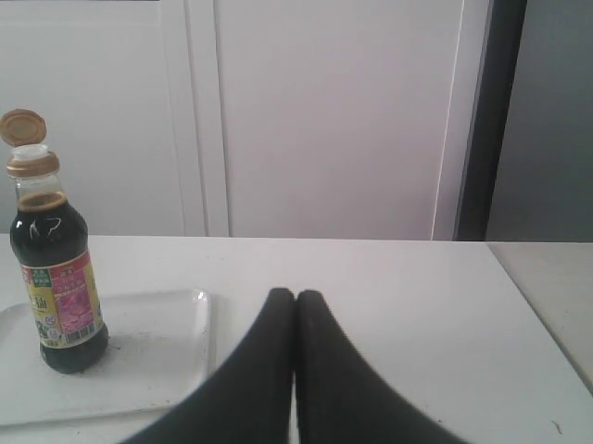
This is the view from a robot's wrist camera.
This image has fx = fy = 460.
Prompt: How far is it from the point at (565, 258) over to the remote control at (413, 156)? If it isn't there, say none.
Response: none

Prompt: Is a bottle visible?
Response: yes

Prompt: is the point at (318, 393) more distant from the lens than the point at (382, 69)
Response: no

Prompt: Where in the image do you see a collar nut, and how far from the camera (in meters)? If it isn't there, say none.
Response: none

